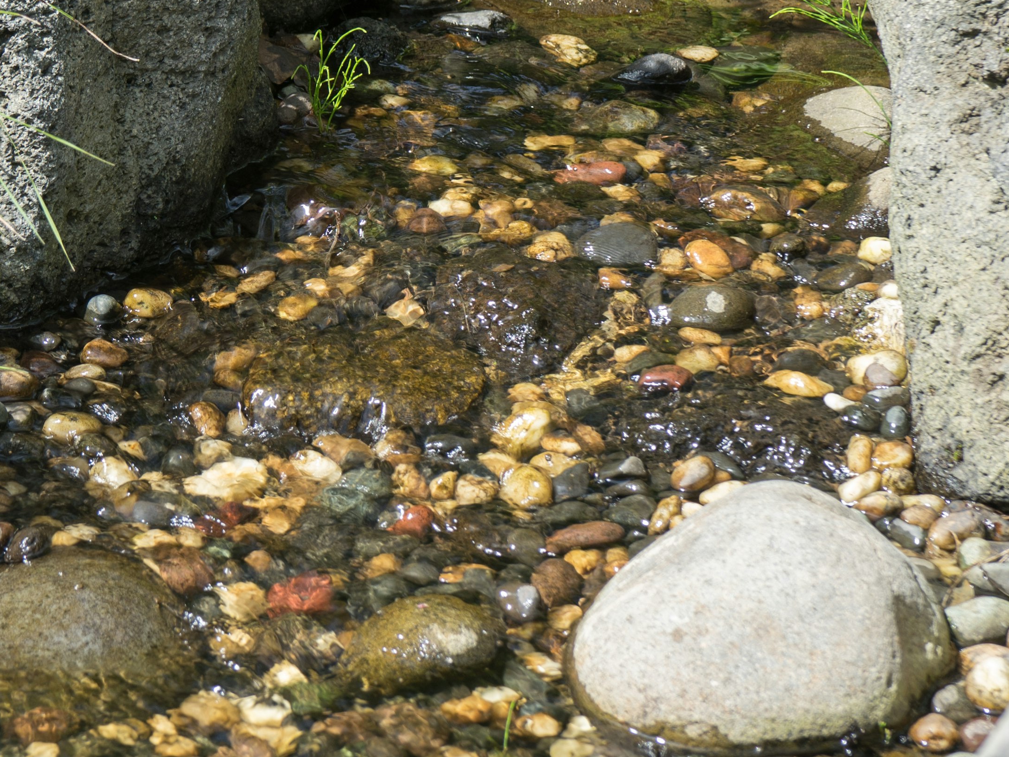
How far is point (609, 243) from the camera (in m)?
4.06
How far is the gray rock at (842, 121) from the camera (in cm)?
453.5
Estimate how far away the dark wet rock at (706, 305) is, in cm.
386.3
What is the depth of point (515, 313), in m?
3.88
